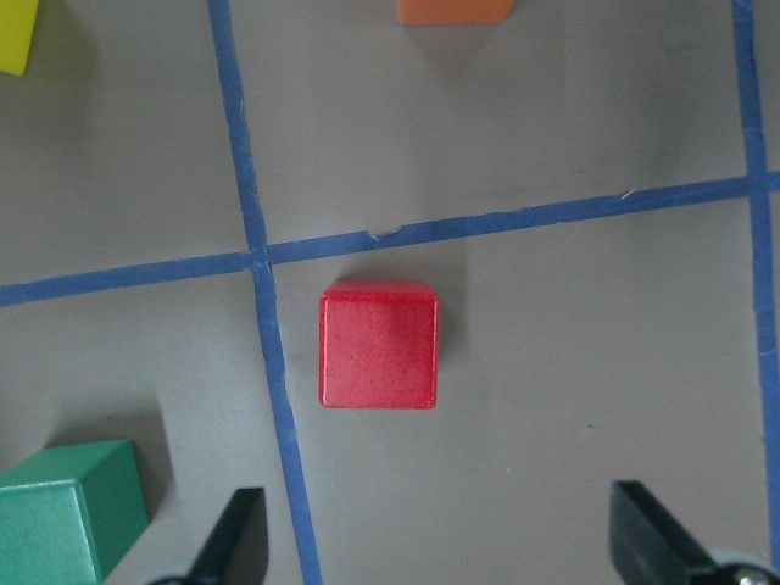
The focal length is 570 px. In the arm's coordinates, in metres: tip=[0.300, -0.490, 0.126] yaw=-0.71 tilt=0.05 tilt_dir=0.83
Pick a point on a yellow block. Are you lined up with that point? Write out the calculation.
Yellow block: at (12, 24)
Spot straight below the gripper: (421, 418)
Offset right in the picture ≈ -0.175 m
Offset up in the picture ≈ 0.175 m
Picture right, in the arm's axes = (cos(yaw), sin(yaw)) = (cos(-0.71), sin(-0.71)) = (0.758, -0.652)
Picture up, in the arm's axes = (-sin(yaw), cos(yaw)) = (0.652, 0.758)
Move = offset right × picture right + offset up × picture up = -0.175 × (0.758, -0.652) + 0.175 × (0.652, 0.758) = (-0.019, 0.247) m
Target = tip + move = (0.300, -0.490) + (-0.019, 0.247) = (0.281, -0.243) m
Distance to move = √((-0.019)² + 0.247²) = 0.248 m
Lined up (within 0.02 m)? 0.248 ≥ 0.02, so no
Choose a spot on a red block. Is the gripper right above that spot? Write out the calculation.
Red block: at (378, 326)
Spot straight below the gripper: (421, 418)
Offset right in the picture ≈ -0.017 m
Offset up in the picture ≈ 0.040 m
Picture right, in the arm's axes = (cos(yaw), sin(yaw)) = (cos(-0.71), sin(-0.71)) = (0.758, -0.652)
Picture up, in the arm's axes = (-sin(yaw), cos(yaw)) = (0.652, 0.758)
Move = offset right × picture right + offset up × picture up = -0.017 × (0.758, -0.652) + 0.040 × (0.652, 0.758) = (0.013, 0.041) m
Target = tip + move = (0.300, -0.490) + (0.013, 0.041) = (0.313, -0.449) m
Distance to move = √(0.013² + 0.041²) = 0.043 m
Lined up (within 0.02 m)? 0.043 ≥ 0.02, so no
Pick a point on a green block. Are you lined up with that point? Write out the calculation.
Green block: at (71, 502)
Spot straight below the gripper: (421, 418)
Offset right in the picture ≈ -0.150 m
Offset up in the picture ≈ -0.033 m
Picture right, in the arm's axes = (cos(yaw), sin(yaw)) = (cos(-0.71), sin(-0.71)) = (0.758, -0.652)
Picture up, in the arm's axes = (-sin(yaw), cos(yaw)) = (0.652, 0.758)
Move = offset right × picture right + offset up × picture up = -0.150 × (0.758, -0.652) + (-0.033) × (0.652, 0.758) = (-0.135, 0.073) m
Target = tip + move = (0.300, -0.490) + (-0.135, 0.073) = (0.165, -0.417) m
Distance to move = √((-0.135)² + 0.073²) = 0.153 m
Lined up (within 0.02 m)? 0.153 ≥ 0.02, so no
